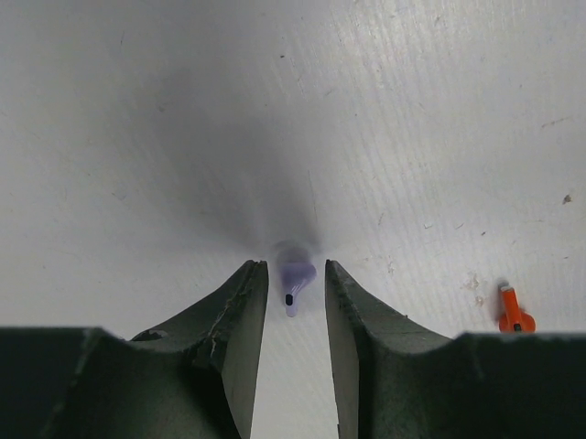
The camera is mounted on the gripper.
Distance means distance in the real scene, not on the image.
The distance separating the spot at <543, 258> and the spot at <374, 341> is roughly 14.0 centimetres.
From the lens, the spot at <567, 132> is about 13.4 centimetres away.
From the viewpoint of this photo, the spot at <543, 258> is 16.3 centimetres away.
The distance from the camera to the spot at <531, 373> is 3.1 centimetres.
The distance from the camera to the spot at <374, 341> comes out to 6.5 centimetres.
